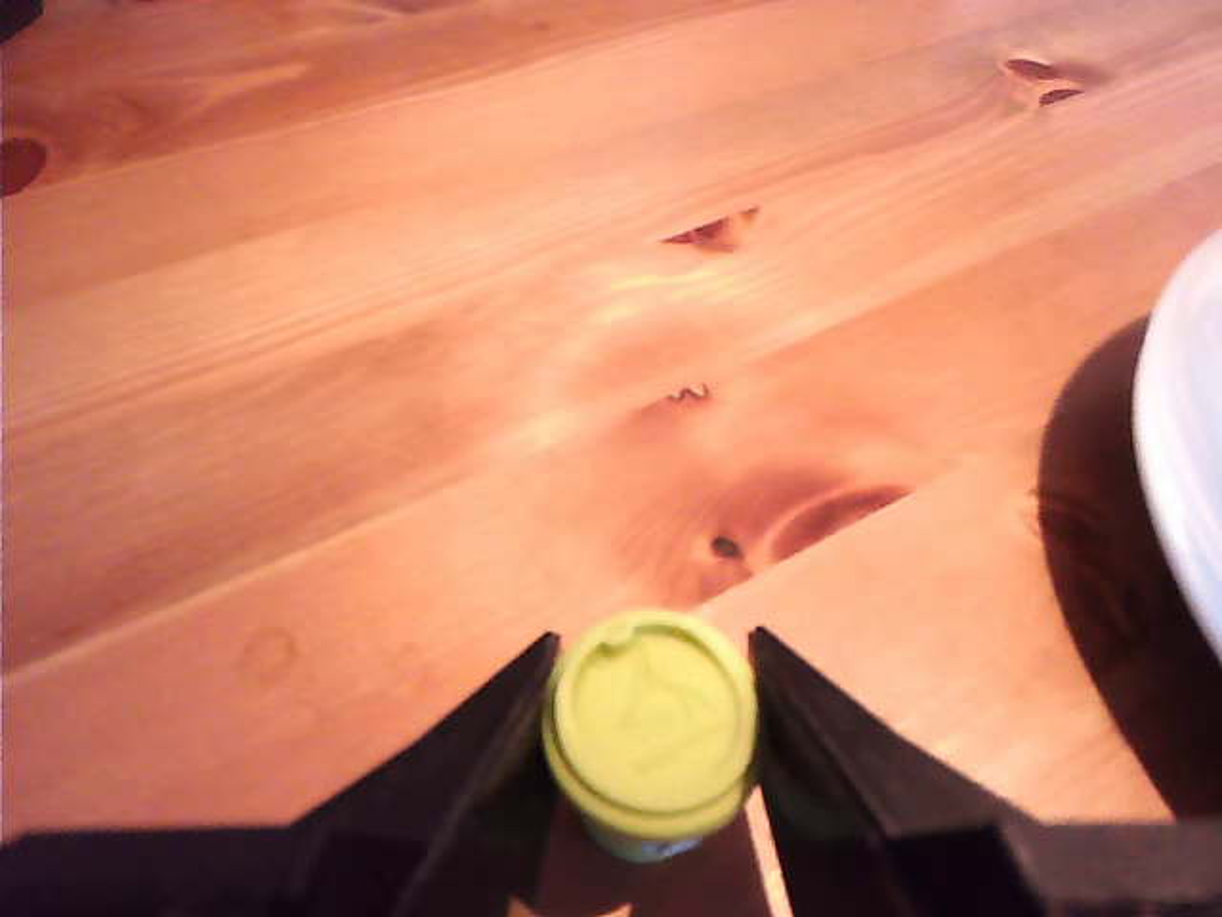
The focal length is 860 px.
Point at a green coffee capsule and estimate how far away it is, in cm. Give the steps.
Location: (650, 730)
Endpoints: (589, 633), (725, 824)
Apparent span = √((725 - 589)² + (824 - 633)²) = 234 px
True span ≈ 2.9 cm
Distance = focal length · true span / apparent span = 860 · 2.9 / 234 = 10.7 cm
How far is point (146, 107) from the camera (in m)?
0.249
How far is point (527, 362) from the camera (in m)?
0.194
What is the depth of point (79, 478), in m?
0.169
